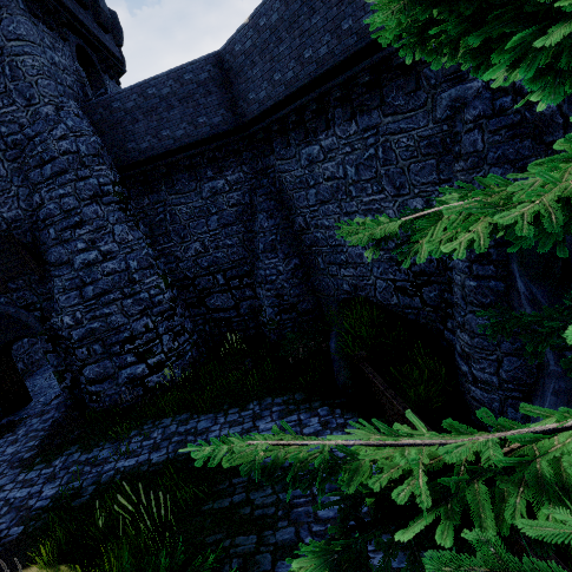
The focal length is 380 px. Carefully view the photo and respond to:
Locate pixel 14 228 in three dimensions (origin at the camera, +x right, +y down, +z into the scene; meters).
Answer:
(-9.28, -2.01, 12.79)

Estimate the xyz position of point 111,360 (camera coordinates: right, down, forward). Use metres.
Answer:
(-6.04, 2.53, 13.20)

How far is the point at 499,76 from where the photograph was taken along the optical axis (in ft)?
9.34

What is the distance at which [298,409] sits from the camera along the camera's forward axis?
9.92m

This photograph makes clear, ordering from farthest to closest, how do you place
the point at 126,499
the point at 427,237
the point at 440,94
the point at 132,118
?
the point at 132,118, the point at 126,499, the point at 440,94, the point at 427,237

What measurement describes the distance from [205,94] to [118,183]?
4.44 metres

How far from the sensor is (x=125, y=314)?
12.8 metres

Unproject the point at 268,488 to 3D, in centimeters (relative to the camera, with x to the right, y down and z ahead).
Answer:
(-32, 371, 717)

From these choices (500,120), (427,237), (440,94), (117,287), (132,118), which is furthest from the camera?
(132,118)

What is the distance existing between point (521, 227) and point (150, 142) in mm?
14416

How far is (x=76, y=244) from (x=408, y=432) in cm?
1295

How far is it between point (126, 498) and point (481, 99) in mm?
10989

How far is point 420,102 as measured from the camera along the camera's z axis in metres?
8.14

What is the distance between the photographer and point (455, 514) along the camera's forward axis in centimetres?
157

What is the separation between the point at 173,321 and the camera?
1398 cm

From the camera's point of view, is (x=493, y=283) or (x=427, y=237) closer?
(x=427, y=237)

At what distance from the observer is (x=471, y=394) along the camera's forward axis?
26.7ft

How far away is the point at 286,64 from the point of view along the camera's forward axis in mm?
10245

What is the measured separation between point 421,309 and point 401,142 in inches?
177

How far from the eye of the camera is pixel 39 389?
16.9 metres

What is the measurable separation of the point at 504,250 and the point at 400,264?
3.62 meters

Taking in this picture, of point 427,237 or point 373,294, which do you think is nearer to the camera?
point 427,237
